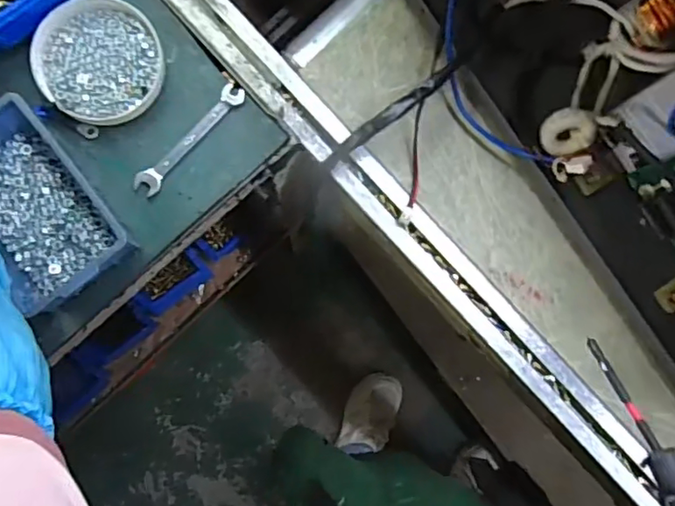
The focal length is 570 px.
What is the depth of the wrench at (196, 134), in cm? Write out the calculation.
Edge pixels: (138, 191), (241, 88)
Physical size across the line of sight ≈ 12.4 cm
Apparent size = √((241 - 138)² + (191 - 88)²) = 146 px
Depth = focal length × physical size / apparent size = 570 × 12.4 / 146 = 48.4 cm
